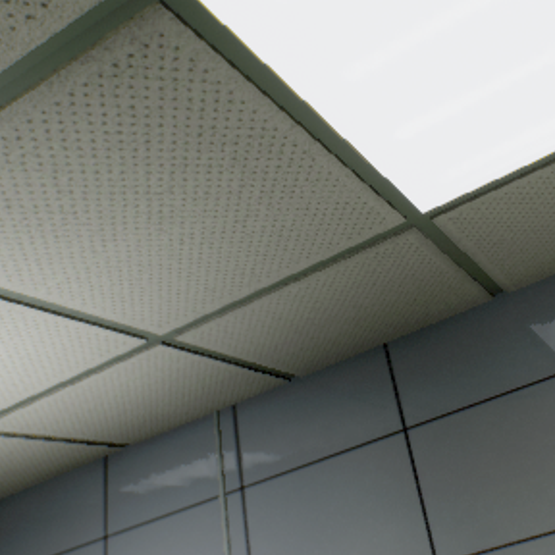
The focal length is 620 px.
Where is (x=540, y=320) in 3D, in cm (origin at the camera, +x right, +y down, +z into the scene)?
(101, 17, 222)

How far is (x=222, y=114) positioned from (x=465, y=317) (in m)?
1.50

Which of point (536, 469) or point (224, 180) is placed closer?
point (224, 180)

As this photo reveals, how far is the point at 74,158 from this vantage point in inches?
54.1

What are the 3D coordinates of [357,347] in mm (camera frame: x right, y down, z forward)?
(356, 291, 2607)

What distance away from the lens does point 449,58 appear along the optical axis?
1.20 m

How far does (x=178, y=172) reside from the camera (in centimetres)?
145

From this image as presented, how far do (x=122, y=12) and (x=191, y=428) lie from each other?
2.34 meters

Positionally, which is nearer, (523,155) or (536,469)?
(523,155)

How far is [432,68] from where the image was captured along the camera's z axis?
1224 mm

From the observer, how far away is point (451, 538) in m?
2.20

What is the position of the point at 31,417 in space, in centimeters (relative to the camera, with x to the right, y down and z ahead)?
(-93, 54, 272)

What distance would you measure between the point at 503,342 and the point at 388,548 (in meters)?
0.88

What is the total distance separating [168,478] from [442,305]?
1584mm

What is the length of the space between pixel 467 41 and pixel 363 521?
74.9 inches

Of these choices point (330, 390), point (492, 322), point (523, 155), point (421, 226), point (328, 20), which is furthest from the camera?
point (330, 390)

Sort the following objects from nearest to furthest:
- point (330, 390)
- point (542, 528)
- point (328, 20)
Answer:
point (328, 20)
point (542, 528)
point (330, 390)

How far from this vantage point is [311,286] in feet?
6.69

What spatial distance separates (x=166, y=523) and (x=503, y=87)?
2507 millimetres

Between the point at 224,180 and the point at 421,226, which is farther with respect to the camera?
the point at 421,226

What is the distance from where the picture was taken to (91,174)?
56.0 inches

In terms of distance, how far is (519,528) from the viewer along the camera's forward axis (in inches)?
81.4

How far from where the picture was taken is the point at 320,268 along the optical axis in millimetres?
1956
